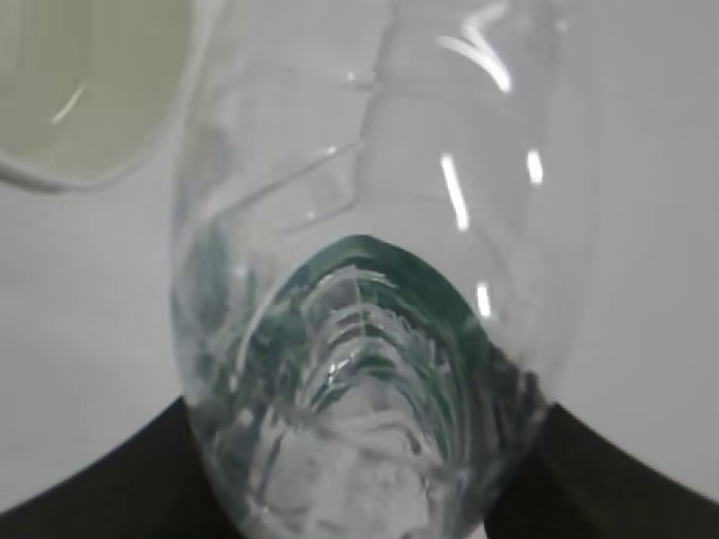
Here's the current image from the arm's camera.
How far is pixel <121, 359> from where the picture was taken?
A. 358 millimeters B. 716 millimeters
A.
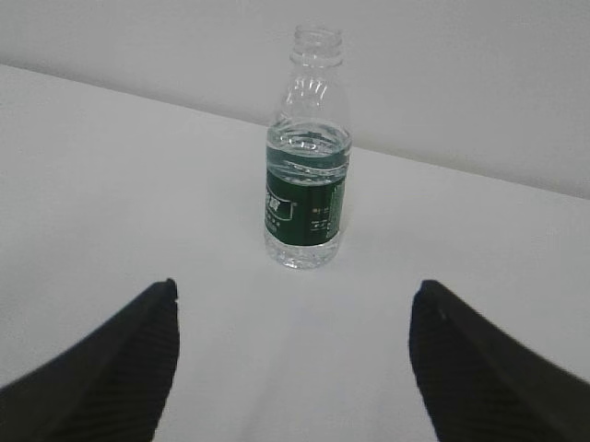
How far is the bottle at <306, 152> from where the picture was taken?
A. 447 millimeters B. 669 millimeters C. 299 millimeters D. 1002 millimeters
C.
